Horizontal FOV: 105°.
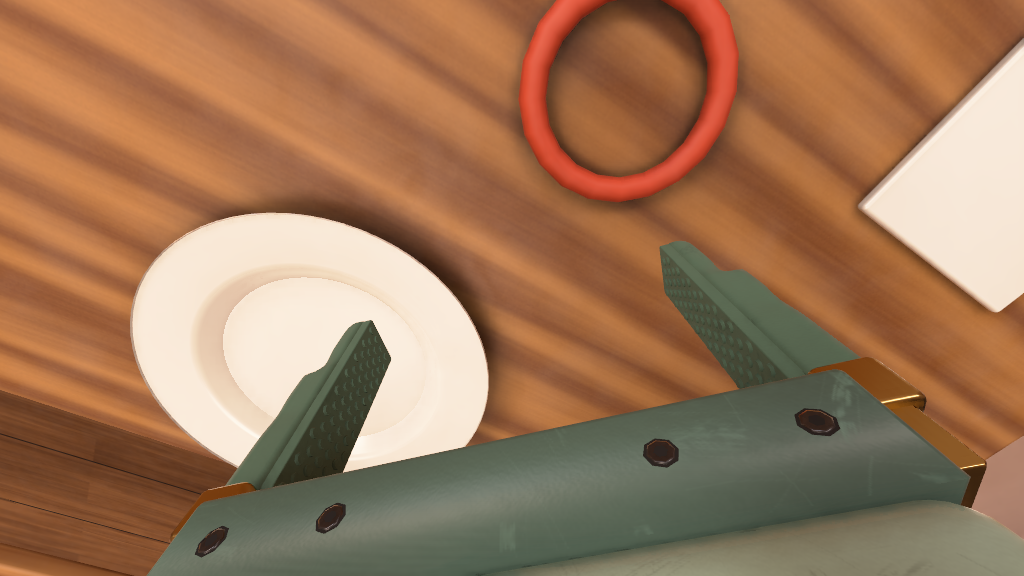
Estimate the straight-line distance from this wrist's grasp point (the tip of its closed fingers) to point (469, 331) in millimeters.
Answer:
138

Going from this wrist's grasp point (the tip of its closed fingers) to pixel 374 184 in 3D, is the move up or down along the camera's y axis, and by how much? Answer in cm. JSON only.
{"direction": "up", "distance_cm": 7.5}

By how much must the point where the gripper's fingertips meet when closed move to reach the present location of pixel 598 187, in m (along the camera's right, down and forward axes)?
(0.052, -0.069, 0.093)

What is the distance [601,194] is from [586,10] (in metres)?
0.097

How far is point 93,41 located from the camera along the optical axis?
22.1 centimetres

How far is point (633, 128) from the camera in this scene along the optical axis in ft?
0.806

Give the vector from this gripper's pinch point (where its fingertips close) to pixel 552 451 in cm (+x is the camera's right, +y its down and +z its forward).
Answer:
(0.4, 1.8, -9.2)

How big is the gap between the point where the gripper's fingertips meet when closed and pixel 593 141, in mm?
147

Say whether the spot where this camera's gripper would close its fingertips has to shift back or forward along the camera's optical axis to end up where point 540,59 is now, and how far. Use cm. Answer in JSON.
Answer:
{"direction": "forward", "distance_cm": 6.2}

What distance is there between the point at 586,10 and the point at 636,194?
10.4 centimetres

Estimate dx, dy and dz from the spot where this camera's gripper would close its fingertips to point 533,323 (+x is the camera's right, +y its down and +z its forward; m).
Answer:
(0.015, 0.021, 0.155)

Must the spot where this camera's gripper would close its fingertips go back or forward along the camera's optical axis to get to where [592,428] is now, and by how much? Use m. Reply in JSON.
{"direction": "back", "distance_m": 0.090}

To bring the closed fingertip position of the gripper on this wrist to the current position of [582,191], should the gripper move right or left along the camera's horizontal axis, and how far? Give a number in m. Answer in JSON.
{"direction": "right", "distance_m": 0.043}

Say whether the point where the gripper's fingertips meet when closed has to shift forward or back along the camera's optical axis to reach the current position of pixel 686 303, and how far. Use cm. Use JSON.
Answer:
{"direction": "back", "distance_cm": 2.6}

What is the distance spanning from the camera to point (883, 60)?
9.09 inches

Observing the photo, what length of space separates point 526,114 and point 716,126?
0.365 ft

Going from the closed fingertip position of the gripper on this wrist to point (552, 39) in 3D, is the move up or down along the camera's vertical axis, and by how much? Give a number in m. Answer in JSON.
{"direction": "up", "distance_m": 0.139}

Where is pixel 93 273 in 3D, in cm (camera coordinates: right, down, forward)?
(-30.0, -1.0, 28.4)

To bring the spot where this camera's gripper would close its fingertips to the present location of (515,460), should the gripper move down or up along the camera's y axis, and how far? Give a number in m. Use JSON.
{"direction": "down", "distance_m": 0.020}

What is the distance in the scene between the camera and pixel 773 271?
0.954 feet
